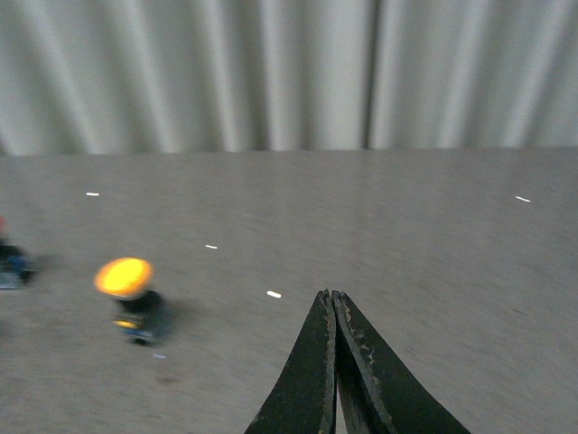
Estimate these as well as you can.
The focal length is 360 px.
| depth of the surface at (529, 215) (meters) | 0.46 |
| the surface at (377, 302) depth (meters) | 0.35 |
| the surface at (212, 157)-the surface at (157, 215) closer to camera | surface at (157, 215) |
